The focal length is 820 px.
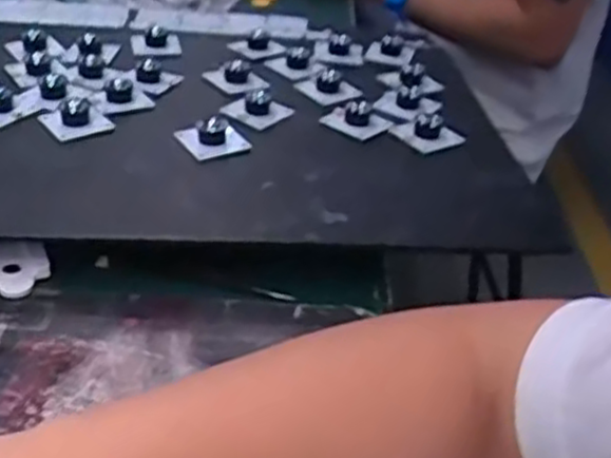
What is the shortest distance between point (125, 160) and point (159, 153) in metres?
0.031

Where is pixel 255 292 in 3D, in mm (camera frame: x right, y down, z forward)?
(-31, 39, 506)

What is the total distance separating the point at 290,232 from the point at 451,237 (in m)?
0.101

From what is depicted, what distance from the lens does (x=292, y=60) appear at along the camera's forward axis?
0.746 meters

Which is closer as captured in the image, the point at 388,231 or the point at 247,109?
the point at 388,231

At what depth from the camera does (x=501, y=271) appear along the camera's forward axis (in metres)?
0.529

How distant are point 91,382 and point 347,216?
0.191 meters

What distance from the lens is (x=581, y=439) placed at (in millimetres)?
287

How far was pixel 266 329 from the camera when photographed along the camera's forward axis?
0.485 metres

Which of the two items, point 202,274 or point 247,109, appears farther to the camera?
point 247,109

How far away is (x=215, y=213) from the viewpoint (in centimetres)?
52.8

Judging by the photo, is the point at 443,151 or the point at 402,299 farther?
the point at 443,151

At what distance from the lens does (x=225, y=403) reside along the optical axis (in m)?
0.315

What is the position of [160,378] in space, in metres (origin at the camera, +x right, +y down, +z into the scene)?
(-0.078, 0.081, 0.443)

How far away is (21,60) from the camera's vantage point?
27.40 inches

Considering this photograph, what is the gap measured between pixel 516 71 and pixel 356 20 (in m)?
0.223

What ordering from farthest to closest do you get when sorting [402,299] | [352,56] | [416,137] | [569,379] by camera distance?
1. [352,56]
2. [416,137]
3. [402,299]
4. [569,379]

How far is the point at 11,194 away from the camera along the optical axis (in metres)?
0.521

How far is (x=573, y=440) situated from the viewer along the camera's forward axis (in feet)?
0.948

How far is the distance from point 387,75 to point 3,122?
13.37 inches

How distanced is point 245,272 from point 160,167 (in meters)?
0.119

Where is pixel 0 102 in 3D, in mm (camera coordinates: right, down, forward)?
(-229, -95, 613)

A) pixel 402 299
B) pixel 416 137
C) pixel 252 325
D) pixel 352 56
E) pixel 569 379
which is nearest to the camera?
pixel 569 379
